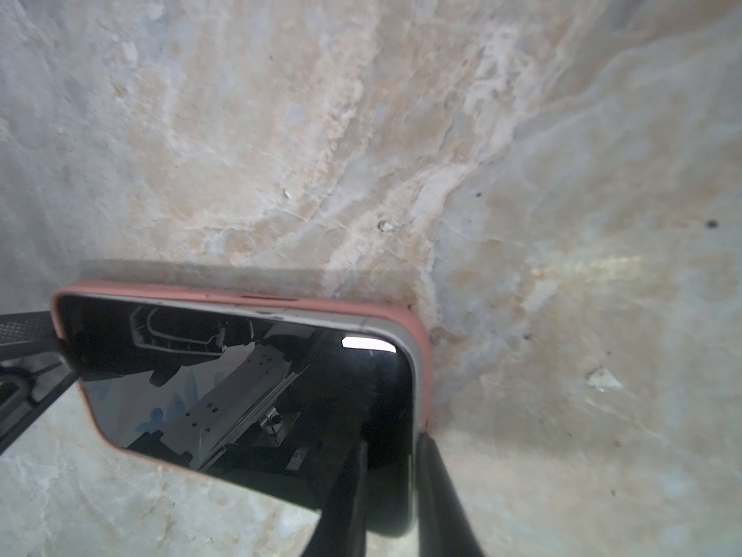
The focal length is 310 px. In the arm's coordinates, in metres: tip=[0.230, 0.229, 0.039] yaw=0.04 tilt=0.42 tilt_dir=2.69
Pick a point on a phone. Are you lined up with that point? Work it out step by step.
Phone: pixel (266, 393)
Spot straight below the gripper: (391, 448)
Error right in the picture ≈ -0.046 m
Error up in the picture ≈ 0.009 m
Picture right, in the arm's axes = (cos(yaw), sin(yaw)) = (cos(0.04), sin(0.04)) = (0.999, 0.040)
Picture up, in the arm's axes = (-sin(yaw), cos(yaw)) = (-0.040, 0.999)
Move = error right * picture right + error up * picture up = -0.046 * (0.999, 0.040) + 0.009 * (-0.040, 0.999) = (-0.046, 0.007) m
Goal = tip + move = (0.230, 0.229) + (-0.046, 0.007) = (0.184, 0.236) m
Distance to move = sqrt((-0.046)^2 + 0.007^2) = 0.047 m
Lined up (within 0.02 m)? 0.047 >= 0.02, so no
